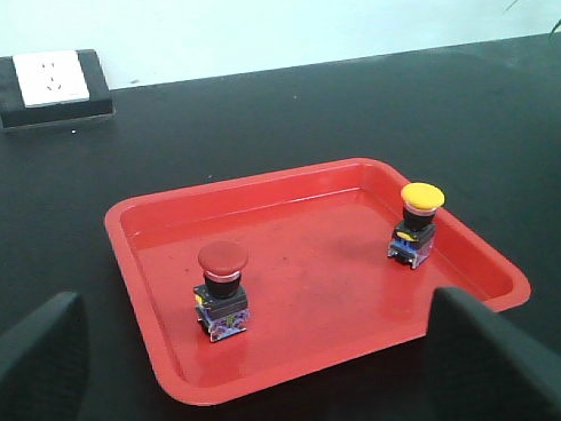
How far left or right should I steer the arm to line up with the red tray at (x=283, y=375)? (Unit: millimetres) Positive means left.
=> -17
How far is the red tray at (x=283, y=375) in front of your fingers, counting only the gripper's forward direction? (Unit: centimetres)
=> 22
